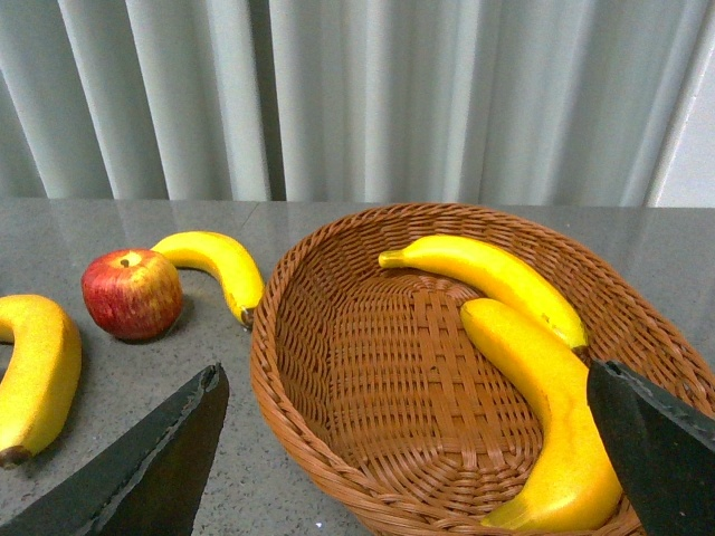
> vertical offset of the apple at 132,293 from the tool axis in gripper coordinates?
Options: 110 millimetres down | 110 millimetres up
110 millimetres down
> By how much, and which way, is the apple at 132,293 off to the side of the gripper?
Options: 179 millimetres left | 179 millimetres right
179 millimetres left
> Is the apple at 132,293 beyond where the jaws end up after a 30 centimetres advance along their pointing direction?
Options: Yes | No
No
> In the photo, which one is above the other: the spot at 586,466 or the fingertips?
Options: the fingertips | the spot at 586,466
the fingertips
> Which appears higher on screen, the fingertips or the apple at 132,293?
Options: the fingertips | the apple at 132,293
the apple at 132,293
